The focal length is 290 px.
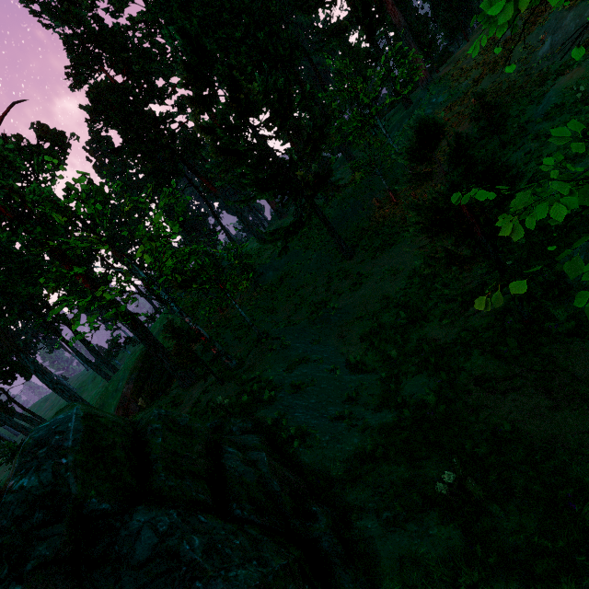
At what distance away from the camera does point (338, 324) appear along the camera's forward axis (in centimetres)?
1595

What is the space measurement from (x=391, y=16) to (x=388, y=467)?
37852 millimetres

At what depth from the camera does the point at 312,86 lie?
138ft

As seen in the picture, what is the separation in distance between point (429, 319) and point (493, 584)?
29.6 feet

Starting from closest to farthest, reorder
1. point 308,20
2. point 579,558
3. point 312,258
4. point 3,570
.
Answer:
point 3,570, point 579,558, point 312,258, point 308,20

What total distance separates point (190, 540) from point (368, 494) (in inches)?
139

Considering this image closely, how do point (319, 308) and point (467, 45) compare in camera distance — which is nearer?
point (319, 308)

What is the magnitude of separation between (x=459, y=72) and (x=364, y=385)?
31.6m

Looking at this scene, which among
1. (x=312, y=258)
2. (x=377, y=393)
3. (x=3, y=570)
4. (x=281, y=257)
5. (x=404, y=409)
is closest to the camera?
(x=3, y=570)

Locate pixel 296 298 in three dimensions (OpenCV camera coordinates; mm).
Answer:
(188, 339, 24109)

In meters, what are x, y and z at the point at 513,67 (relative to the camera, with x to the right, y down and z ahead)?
(2.65, -2.74, 3.55)

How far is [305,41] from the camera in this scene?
7088 cm

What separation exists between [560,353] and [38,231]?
1853 cm

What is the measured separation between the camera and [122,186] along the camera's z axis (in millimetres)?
60688

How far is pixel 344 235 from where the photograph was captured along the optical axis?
81.4ft

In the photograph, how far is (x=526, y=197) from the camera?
2.43 metres

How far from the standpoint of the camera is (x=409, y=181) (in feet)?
23.2

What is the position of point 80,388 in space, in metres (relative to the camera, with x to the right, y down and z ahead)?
(-57.81, 25.48, 79.56)

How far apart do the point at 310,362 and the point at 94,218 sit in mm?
31922

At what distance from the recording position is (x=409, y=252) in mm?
16938

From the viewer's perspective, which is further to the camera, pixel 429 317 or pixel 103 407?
pixel 103 407

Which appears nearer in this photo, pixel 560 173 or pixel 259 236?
pixel 560 173

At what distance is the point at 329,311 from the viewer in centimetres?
1669
